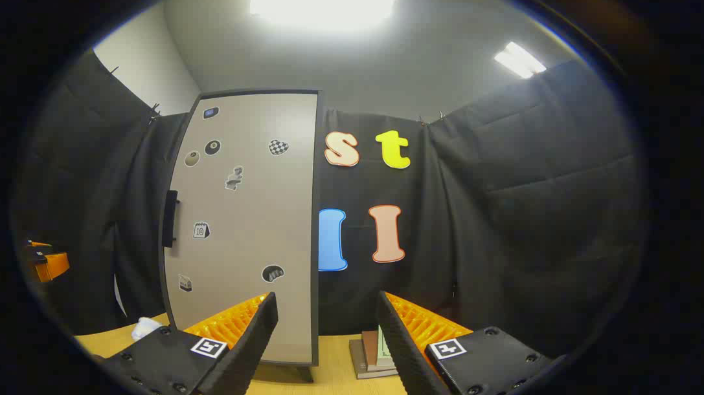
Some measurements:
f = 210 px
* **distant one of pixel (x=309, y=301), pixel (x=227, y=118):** Pixel (x=227, y=118)
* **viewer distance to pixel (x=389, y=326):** 105 mm
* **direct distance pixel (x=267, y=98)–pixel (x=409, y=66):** 2055 mm
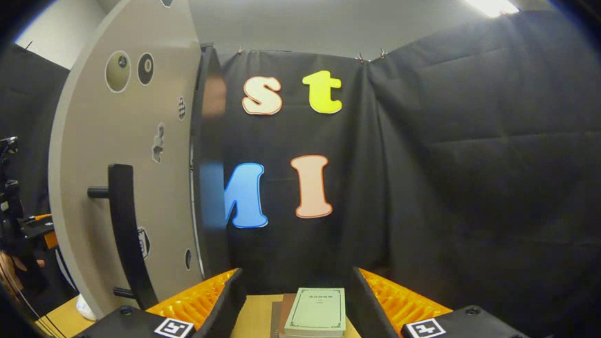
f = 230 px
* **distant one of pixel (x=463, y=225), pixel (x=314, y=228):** Pixel (x=314, y=228)
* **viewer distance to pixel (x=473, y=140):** 542 mm
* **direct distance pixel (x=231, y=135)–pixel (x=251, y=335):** 845 mm
